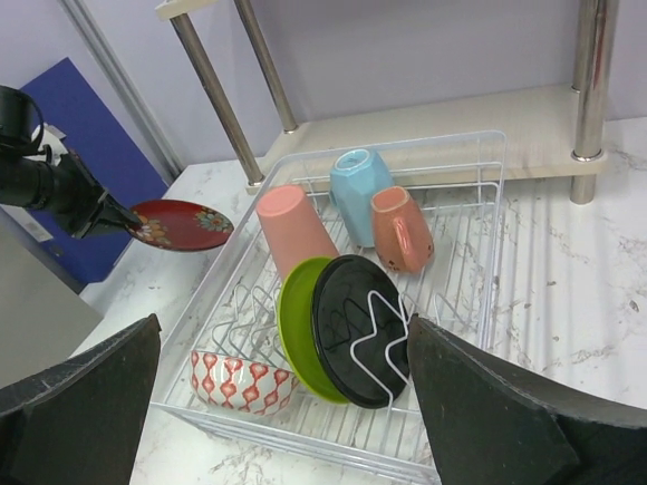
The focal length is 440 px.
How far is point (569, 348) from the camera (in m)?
0.415
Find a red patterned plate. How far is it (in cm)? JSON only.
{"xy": [176, 225], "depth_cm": 64.8}
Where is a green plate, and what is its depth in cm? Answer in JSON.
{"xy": [296, 294], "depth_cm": 42.3}
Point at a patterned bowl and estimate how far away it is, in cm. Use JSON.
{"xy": [227, 381], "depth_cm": 38.3}
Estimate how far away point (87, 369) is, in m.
0.098
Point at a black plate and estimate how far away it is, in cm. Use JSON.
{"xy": [348, 279], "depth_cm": 42.8}
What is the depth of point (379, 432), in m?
0.426
